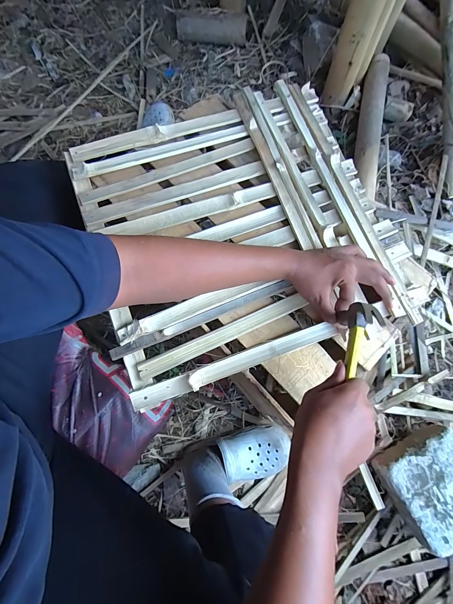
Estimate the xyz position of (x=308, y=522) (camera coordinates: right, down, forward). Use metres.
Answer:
(0.077, 0.209, 0.273)

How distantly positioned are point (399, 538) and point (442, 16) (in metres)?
1.445

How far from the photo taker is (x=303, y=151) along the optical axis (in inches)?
21.84

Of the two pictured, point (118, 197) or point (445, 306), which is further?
point (445, 306)

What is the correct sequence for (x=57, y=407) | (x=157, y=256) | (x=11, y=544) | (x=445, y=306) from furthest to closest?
(x=445, y=306) → (x=57, y=407) → (x=157, y=256) → (x=11, y=544)

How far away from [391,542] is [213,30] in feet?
5.528

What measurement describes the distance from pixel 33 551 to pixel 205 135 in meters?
0.639

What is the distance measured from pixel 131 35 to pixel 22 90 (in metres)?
0.470

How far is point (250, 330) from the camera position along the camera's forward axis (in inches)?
18.44

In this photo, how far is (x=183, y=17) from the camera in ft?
3.491

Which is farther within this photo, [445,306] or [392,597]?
[445,306]

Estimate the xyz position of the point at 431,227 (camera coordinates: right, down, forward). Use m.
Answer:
(0.584, -0.212, 0.820)

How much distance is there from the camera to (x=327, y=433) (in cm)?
31.2

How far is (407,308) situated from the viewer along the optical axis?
45.9 cm

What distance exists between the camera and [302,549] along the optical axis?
26.1 cm

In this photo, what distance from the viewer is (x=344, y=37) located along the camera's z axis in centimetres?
83.8

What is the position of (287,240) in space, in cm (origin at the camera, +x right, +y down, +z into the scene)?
(10.7, -10.9, 50.9)

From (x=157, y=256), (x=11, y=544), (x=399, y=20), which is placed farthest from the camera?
(x=399, y=20)

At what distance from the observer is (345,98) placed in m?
0.984

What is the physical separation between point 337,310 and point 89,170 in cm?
49.2

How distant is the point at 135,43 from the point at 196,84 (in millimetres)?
299

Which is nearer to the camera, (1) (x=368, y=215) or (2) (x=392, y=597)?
(1) (x=368, y=215)

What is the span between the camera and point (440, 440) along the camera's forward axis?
0.654 meters
